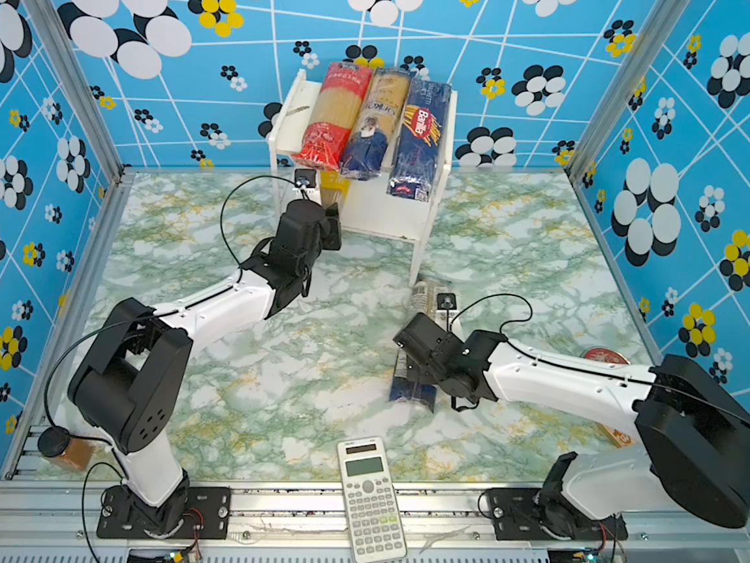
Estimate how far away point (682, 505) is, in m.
0.460
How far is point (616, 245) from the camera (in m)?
1.108
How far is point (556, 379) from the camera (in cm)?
53.0
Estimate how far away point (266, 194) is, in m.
1.186
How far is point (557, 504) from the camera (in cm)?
65.2
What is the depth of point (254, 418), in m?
0.847
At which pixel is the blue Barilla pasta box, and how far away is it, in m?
(416, 160), 0.719 m
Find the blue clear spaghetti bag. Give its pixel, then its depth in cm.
(367, 152), 73.6 cm
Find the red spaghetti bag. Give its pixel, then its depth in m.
(324, 141), 0.743 m
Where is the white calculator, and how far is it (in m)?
(372, 509), 0.743 m
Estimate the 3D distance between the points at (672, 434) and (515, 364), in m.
0.168
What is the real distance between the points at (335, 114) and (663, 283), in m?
0.739
